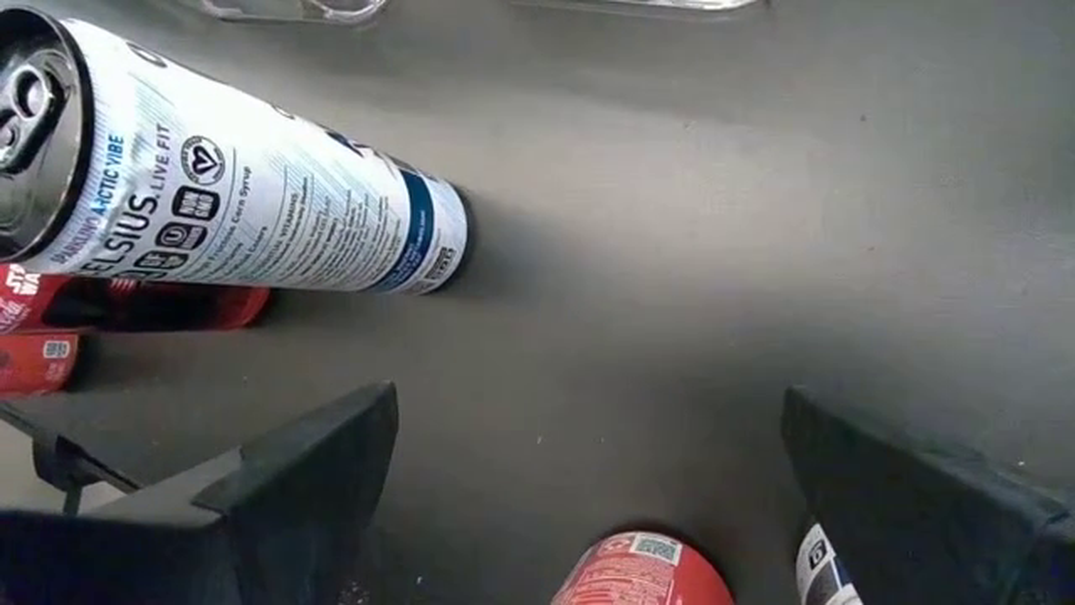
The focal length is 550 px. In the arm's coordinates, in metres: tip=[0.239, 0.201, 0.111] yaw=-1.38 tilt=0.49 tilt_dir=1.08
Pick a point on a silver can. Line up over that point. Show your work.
Silver can: at (254, 187)
Where the gripper would land: (677, 337)
Gap right in the picture ≈ -0.090 m
Gap up in the picture ≈ 0.047 m
Picture right, in the arm's axes = (cos(yaw), sin(yaw)) = (cos(-1.38), sin(-1.38)) = (0.190, -0.982)
Picture up, in the arm's axes = (-sin(yaw), cos(yaw)) = (0.982, 0.190)
Move = gap right × picture right + gap up × picture up = -0.090 × (0.190, -0.982) + 0.047 × (0.982, 0.190) = (0.029, 0.097) m
Goal = tip + move = (0.239, 0.201) + (0.029, 0.097) = (0.268, 0.298) m
Distance to move = √(0.029² + 0.097²) = 0.101 m
Lined up to begin with (within 0.02 m)? 0.101 ≥ 0.02, so no
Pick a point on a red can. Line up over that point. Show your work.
Red can: at (639, 577)
Where the gripper would land: (677, 337)
Gap right in the picture ≈ -0.004 m
Gap up in the picture ≈ -0.073 m
Picture right, in the arm's axes = (cos(yaw), sin(yaw)) = (cos(-1.38), sin(-1.38)) = (0.190, -0.982)
Picture up, in the arm's axes = (-sin(yaw), cos(yaw)) = (0.982, 0.190)
Move = gap right × picture right + gap up × picture up = -0.004 × (0.190, -0.982) + (-0.073) × (0.982, 0.190) = (-0.072, -0.010) m
Goal = tip + move = (0.239, 0.201) + (-0.072, -0.010) = (0.167, 0.191) m
Distance to move = √((-0.072)² + (-0.010)²) = 0.073 m
Lined up to begin with (within 0.02 m)? 0.073 ≥ 0.02, so no
